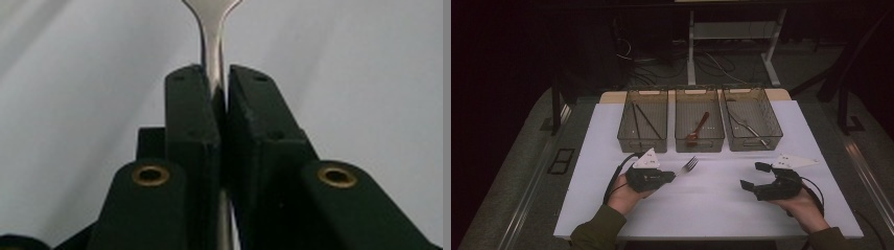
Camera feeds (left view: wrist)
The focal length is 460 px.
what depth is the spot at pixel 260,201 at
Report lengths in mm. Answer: ~81 mm
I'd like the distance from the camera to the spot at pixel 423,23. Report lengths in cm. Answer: ~21.7 cm
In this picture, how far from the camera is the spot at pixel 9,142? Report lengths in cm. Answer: ~16.1 cm
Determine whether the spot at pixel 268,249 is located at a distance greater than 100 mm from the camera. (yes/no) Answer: no
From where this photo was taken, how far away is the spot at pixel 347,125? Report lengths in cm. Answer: ~18.5 cm
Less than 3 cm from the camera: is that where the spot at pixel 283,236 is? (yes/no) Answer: no
